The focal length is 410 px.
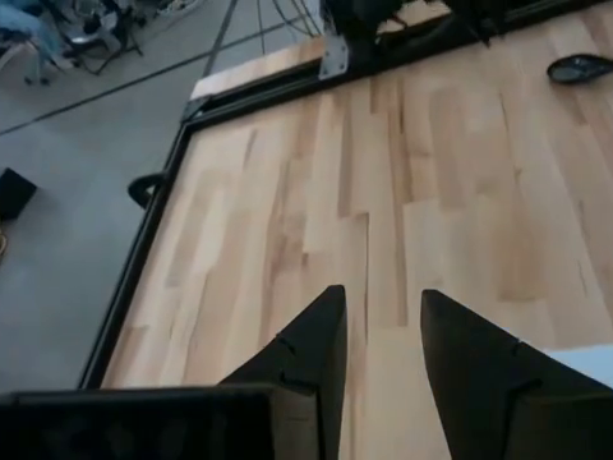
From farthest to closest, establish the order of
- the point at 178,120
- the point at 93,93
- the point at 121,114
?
the point at 93,93, the point at 121,114, the point at 178,120

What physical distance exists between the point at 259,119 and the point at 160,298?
345 mm

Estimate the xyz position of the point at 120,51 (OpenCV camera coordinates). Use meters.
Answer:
(-1.726, -1.668, 4.061)

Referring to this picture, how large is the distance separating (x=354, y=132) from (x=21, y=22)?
4.102 m

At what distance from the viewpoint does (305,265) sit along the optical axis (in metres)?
0.509

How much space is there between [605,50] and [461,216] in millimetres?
296

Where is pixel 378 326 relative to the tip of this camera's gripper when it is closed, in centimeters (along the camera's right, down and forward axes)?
(5.3, 7.9, 31.2)

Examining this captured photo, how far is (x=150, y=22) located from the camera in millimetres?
4195

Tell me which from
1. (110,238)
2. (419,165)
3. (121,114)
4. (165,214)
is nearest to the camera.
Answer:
(419,165)

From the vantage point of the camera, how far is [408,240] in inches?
18.15

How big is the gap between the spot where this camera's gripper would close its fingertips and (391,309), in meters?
0.329

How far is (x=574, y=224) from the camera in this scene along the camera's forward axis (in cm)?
38.2

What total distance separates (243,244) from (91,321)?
5.845 ft

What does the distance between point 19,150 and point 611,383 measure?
4298 millimetres

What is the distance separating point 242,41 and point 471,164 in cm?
303.2

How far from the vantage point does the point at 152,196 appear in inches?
28.66

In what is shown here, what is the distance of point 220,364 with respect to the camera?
484 millimetres

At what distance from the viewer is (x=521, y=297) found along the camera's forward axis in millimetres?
368

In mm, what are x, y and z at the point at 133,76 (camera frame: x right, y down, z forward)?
(-1427, -1279, 3598)

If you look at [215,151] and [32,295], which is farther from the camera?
[32,295]

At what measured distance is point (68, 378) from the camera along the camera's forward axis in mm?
1894

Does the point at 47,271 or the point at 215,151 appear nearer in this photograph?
the point at 215,151

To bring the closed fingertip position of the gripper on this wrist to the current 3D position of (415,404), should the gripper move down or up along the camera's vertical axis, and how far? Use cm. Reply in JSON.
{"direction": "down", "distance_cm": 13.7}

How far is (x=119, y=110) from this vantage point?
3.311m

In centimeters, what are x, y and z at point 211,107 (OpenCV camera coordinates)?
(-18.2, -23.6, 82.5)

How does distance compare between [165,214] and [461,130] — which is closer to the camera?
[461,130]

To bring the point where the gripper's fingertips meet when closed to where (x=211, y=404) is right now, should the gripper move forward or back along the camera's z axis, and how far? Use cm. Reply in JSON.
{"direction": "back", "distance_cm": 7.1}
